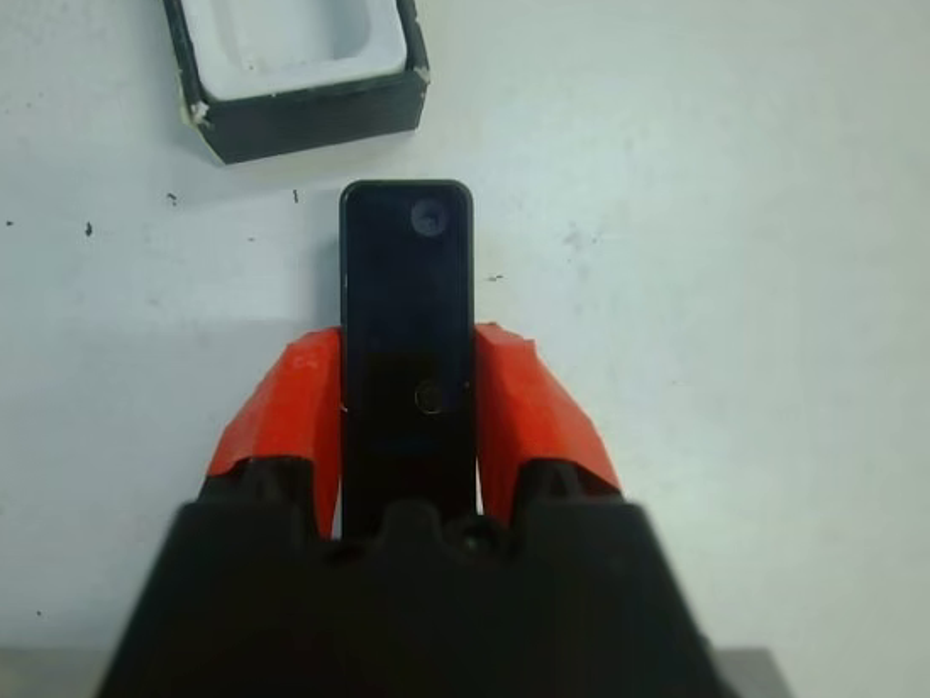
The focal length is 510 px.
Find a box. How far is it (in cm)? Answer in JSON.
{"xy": [290, 39], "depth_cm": 11.6}
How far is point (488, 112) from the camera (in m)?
0.123
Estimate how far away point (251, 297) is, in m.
0.117
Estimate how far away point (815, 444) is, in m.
0.130
